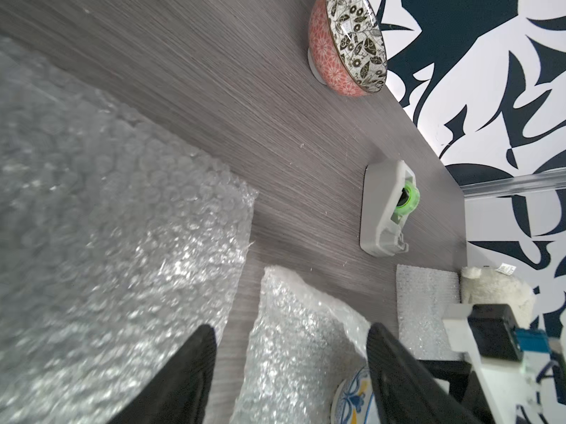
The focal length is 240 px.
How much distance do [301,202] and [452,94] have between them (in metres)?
0.441

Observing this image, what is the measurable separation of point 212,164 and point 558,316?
0.817 m

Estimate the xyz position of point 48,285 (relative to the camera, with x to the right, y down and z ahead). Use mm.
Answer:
(-110, 32, 114)

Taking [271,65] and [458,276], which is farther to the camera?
[458,276]

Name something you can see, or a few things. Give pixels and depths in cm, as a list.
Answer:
- grey tape dispenser (387, 209): 29.5 cm
- floral bowl (348, 48): 29.6 cm

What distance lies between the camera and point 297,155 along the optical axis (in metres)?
0.248

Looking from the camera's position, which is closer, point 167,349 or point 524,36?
point 167,349

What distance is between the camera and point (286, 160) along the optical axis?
236 mm

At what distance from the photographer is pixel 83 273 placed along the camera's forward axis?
12.3cm

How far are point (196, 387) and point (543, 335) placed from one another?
23.3 centimetres

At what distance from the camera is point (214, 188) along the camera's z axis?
0.592 ft

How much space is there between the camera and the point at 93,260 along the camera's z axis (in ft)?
0.413

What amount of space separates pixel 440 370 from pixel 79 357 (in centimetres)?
29.6

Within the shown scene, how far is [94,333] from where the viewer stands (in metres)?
0.126

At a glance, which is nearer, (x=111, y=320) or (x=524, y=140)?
(x=111, y=320)

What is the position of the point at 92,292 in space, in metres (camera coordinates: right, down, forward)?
(-0.099, 0.039, 0.125)

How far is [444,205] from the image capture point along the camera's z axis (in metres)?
0.567

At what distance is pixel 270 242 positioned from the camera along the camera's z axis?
213 millimetres
